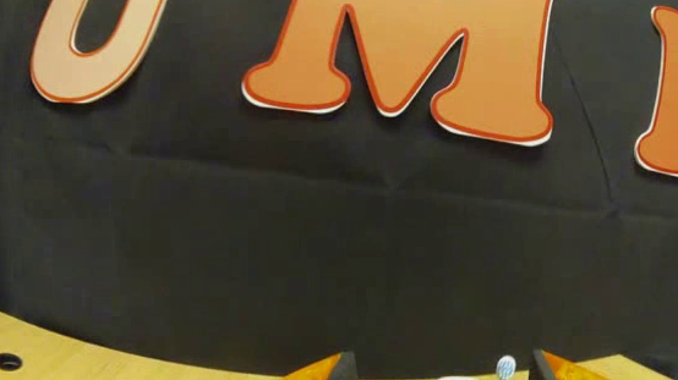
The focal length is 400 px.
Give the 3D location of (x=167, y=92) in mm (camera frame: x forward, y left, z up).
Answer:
(451, 225, 137)

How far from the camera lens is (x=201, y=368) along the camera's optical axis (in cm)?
52.0

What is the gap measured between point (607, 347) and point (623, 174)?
0.36 metres

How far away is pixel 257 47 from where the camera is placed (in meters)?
0.45

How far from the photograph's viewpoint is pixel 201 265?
1.559ft

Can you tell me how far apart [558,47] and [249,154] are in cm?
44.2

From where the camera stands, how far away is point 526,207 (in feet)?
1.56

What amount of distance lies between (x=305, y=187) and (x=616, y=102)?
460 millimetres

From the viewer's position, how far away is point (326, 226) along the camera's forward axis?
47.8 centimetres

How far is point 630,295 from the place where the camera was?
1.638 ft

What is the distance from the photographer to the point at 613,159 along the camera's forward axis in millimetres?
462

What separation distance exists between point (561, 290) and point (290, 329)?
398 millimetres

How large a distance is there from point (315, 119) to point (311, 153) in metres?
0.05

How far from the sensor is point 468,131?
0.46 metres

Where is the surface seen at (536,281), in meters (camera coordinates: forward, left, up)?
(0.491, -0.277, -0.152)

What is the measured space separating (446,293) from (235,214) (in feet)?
0.97

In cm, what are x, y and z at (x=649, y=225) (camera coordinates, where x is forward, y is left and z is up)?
(48.0, -49.1, -6.5)

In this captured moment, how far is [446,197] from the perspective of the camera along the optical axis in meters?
0.48
